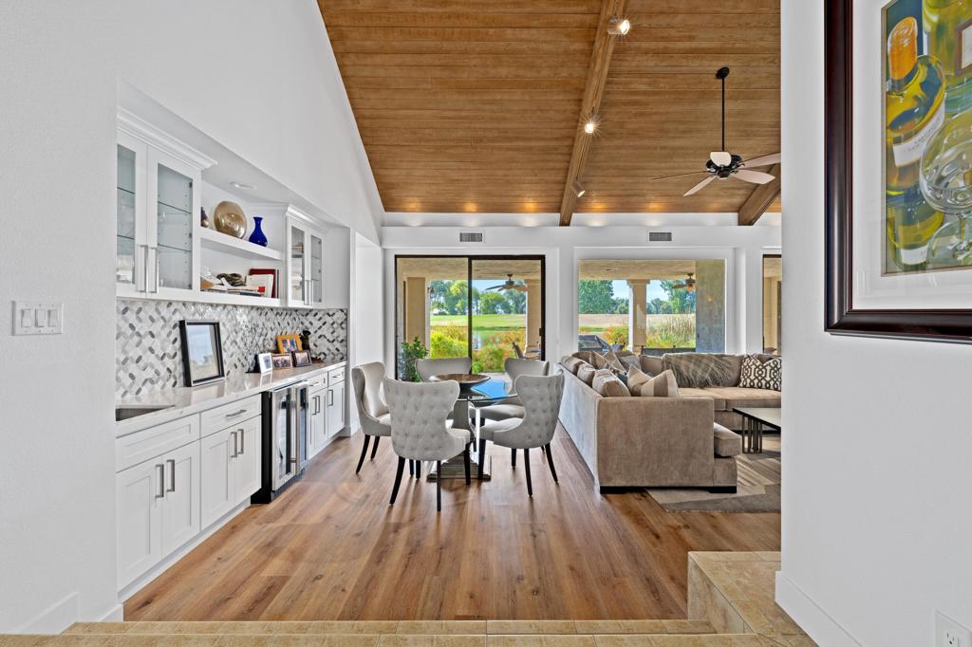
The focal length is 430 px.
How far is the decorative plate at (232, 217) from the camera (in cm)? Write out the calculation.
Edges: (230, 201), (230, 236)
Actual size: about 30.0 cm
Size in the image = 236 - 201 = 35 px
Distance = focal length * actual size / size in the image = 430 * 30.0 / 35 = 368.6 cm
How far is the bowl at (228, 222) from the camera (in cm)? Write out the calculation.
Edges: (230, 201), (230, 236)
Actual size: about 30.0 cm
Size in the image = 236 - 201 = 35 px
Distance = focal length * actual size / size in the image = 430 * 30.0 / 35 = 368.6 cm
